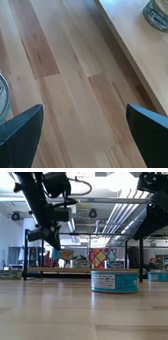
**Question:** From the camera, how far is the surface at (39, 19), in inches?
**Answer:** 11.1 inches

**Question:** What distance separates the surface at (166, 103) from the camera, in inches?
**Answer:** 9.9 inches

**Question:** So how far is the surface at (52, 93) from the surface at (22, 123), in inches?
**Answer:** 6.3 inches

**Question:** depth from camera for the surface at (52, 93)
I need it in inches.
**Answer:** 9.1 inches

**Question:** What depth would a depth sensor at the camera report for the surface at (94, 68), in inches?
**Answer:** 11.1 inches

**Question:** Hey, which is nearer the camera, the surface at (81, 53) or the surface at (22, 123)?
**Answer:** the surface at (22, 123)

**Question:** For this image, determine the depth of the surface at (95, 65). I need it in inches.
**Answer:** 11.3 inches

